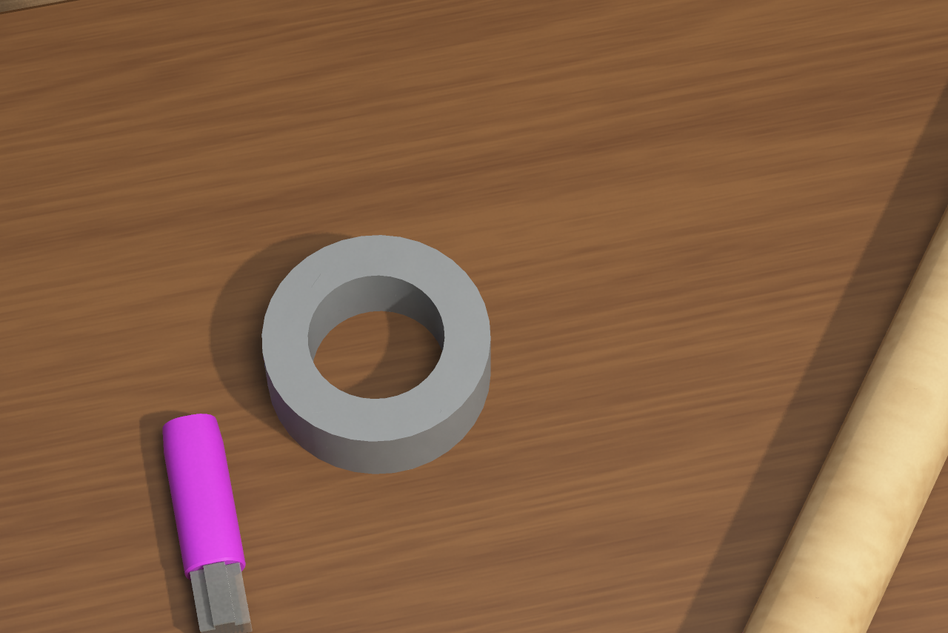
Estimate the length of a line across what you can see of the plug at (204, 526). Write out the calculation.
Actual size ≈ 1.4 cm
Edges: (177, 531), (237, 520)
Size in the image = √((237 - 177)² + (531 - 520)²) = 61 px
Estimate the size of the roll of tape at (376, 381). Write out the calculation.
Actual size ≈ 5.7 cm
Edges: (376, 235), (376, 473)
Size in the image = 473 - 235 = 238 px
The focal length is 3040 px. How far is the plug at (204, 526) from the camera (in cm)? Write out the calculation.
Distance from the camera = focal length × actual size / size in the image = 3040 × 1.4 / 61 = 69.8 cm
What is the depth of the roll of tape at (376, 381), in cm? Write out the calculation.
Distance from the camera = focal length × actual size / size in the image = 3040 × 5.7 / 238 = 72.8 cm
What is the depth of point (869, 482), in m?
0.69
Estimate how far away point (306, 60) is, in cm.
76.5
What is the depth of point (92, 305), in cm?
73.5
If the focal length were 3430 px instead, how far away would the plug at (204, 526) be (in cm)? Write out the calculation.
Distance from the camera = focal length × actual size / size in the image = 3430 × 1.4 / 61 = 78.7 cm
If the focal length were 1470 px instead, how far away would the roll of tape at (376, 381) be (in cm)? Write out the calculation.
Distance from the camera = focal length × actual size / size in the image = 1470 × 5.7 / 238 = 35.2 cm
